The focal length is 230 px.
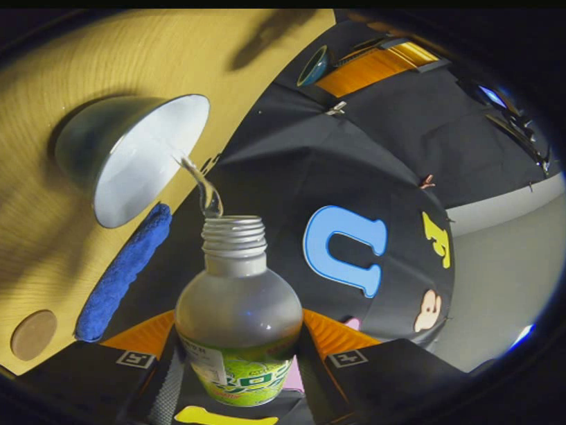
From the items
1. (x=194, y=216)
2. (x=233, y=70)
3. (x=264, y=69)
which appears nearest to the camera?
(x=233, y=70)

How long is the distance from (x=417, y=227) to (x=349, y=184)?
0.30 meters

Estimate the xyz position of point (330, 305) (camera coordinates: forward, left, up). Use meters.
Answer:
(0.575, -0.151, -0.300)

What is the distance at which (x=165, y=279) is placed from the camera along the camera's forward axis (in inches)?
18.25

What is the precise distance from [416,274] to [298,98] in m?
0.79

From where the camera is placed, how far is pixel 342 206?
2.074ft

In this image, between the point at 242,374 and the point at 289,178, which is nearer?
the point at 242,374

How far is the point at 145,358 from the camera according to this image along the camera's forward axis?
0.05 m

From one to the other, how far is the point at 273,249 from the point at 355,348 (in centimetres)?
56.4

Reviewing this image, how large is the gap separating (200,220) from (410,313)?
0.87m

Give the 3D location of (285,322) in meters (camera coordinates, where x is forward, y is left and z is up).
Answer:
(0.087, -0.003, -0.056)

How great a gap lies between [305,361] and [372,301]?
663 millimetres

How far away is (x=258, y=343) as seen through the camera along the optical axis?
7.8 centimetres

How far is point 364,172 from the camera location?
62.6cm

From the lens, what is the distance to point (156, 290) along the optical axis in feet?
1.45

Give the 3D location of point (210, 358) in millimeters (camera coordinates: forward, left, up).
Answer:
(75, 30, -77)

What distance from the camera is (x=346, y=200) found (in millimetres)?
632

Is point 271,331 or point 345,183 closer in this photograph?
point 271,331

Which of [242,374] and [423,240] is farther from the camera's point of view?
[423,240]

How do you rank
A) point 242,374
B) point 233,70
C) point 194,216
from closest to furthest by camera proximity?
1. point 242,374
2. point 233,70
3. point 194,216

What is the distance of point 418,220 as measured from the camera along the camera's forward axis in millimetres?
645

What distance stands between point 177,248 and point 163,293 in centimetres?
14.2

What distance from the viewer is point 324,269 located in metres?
0.60
